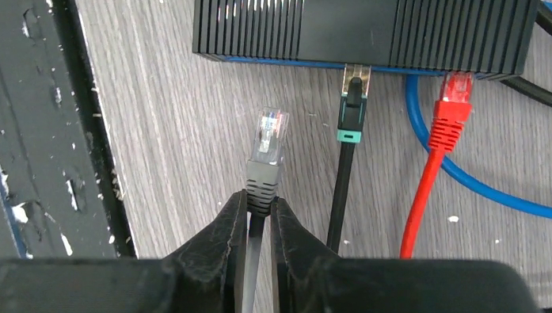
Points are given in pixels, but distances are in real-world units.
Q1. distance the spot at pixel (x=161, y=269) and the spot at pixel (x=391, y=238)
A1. Roughly 7.2 in.

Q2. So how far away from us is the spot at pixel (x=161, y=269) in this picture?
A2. It's 1.5 in away.

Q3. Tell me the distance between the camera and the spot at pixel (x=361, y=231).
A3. 7.9 in or so.

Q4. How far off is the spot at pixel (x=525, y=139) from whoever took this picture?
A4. Somewhere near 7.4 in.

